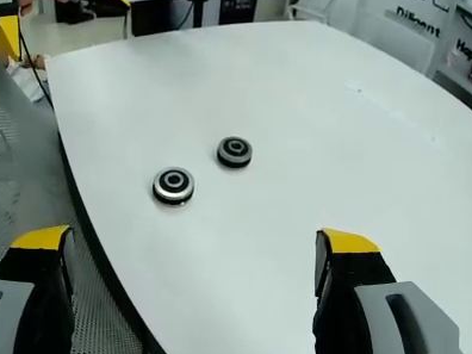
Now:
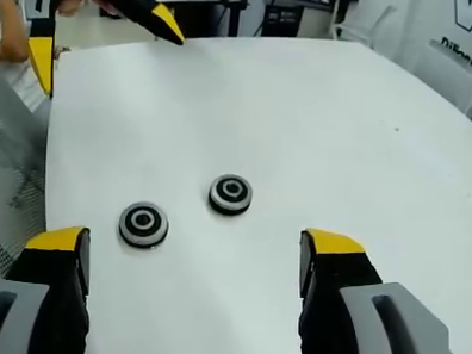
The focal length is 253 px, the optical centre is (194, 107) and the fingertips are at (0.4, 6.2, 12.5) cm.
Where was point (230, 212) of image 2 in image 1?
[237, 165]
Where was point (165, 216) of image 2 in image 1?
[190, 175]
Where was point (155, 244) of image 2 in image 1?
[185, 200]
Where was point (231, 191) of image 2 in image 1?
[236, 148]
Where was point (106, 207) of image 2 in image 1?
[134, 177]
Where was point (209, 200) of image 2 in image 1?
[217, 157]
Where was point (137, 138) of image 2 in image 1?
[137, 118]
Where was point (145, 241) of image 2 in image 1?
[177, 197]
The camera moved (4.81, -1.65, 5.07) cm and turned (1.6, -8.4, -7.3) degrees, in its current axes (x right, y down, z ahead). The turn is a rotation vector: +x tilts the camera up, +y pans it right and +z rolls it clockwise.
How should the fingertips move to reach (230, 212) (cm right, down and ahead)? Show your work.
Match in image 1: (237, 165)
Lens distortion: small
Corrected for the turn = (237, 165) rotated by (-1.6, 8.4, 7.3) degrees = (268, 182)
Shift in x = 268 - 230 = 38 px
Pixels from centre = 268 - 194 = 74 px
Depth = (focal length × move right - pixels from centre × move ahead) / shift = (253 × 4.81 - 74 × 5.07) / 38 = (1216.93 - 375.18) / 38 = 841.75 / 38 = 22.2 cm
Right of the camera ≈ 3.4 cm
Down from the camera ≈ 10.0 cm
From the fingertips = (right, down, depth) - fingertips = (3.4, 10.0, 22.2) - (0.4, 6.2, 12.5) = (3.0, 3.8, 9.7) cm
Between the fingers? no
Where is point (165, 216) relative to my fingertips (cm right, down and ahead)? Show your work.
Match in image 1: (190, 175)
Lens distortion: small
Corrected for the turn = (190, 175) rotated by (-1.6, 8.4, 7.3) degrees = (218, 184)
Shift in x = 218 - 165 = 53 px
Pixels from centre = 218 - 194 = 24 px
Depth = (focal length × move right - pixels from centre × move ahead) / shift = (253 × 4.81 - 24 × 5.07) / 53 = (1216.93 - 121.68) / 53 = 1095.25 / 53 = 20.7 cm
Right of the camera ≈ -2.6 cm
Down from the camera ≈ 9.7 cm
From the fingertips = (right, down, depth) - fingertips = (-2.6, 9.7, 20.7) - (0.4, 6.2, 12.5) = (-3.0, 3.5, 8.2) cm
Between the fingers? no
